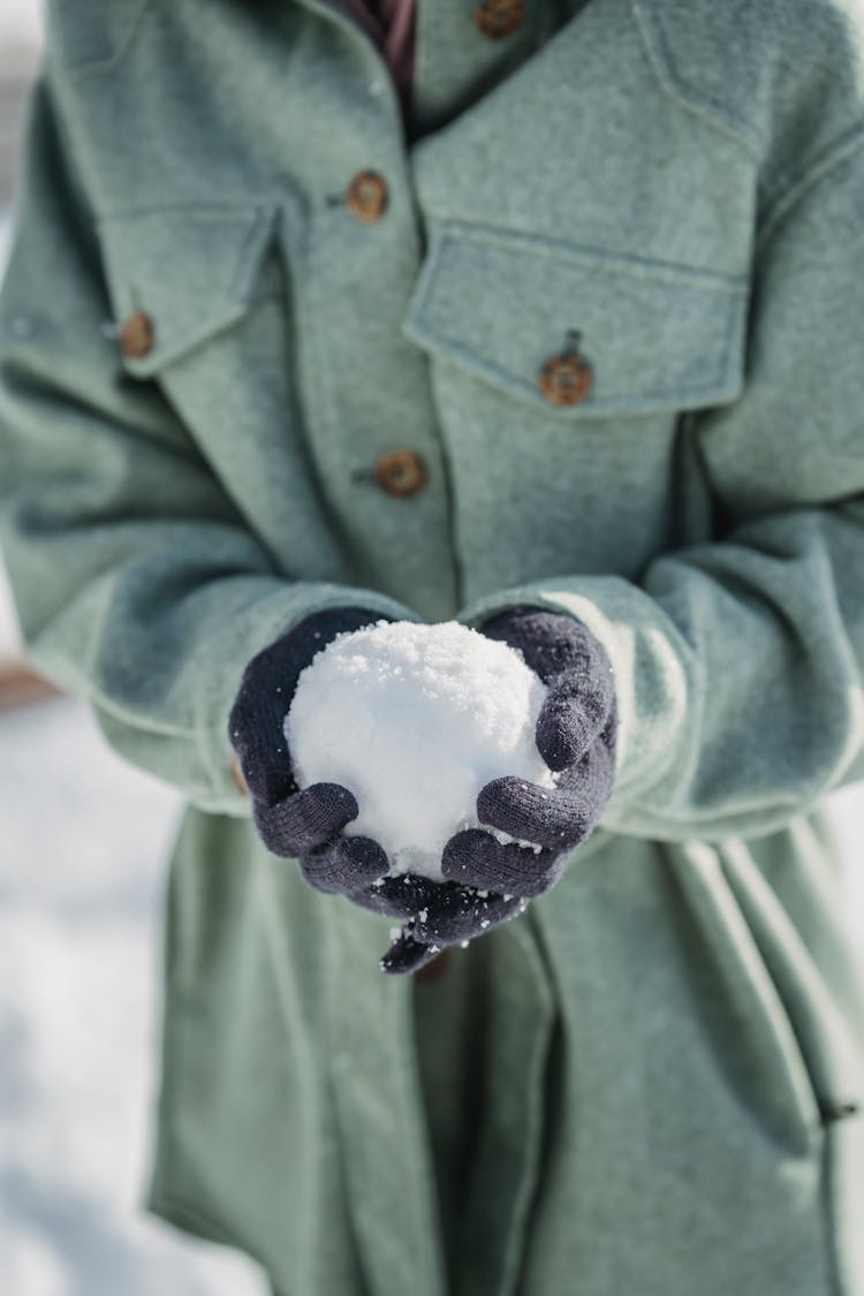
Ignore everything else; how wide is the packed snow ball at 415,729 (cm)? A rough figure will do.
Around 9cm
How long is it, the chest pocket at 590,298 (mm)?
Around 133mm
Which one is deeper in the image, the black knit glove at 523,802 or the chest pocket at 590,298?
The chest pocket
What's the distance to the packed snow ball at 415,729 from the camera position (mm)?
Around 690mm
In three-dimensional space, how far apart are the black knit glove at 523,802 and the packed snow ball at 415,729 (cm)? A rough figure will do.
Around 5cm
